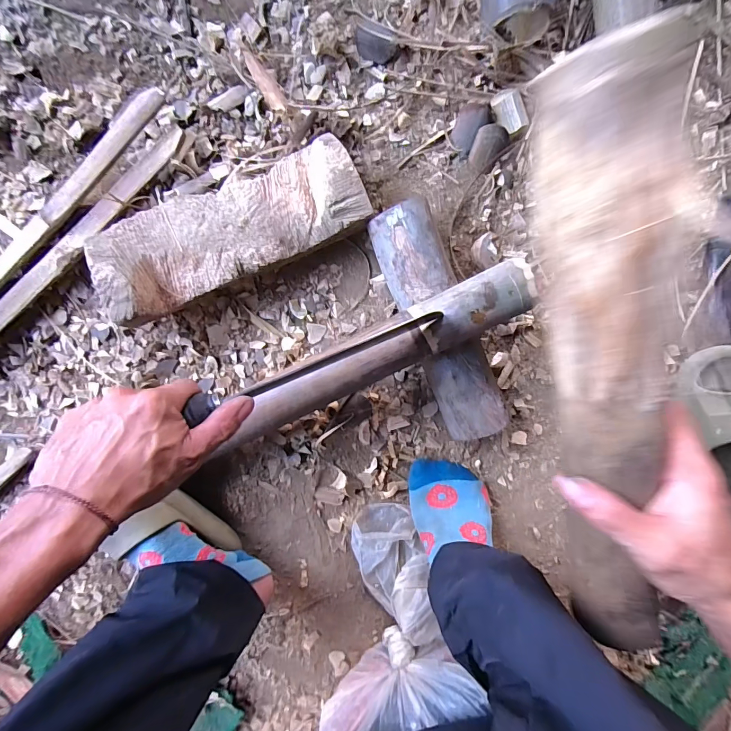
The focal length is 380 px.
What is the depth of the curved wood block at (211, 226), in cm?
41.5
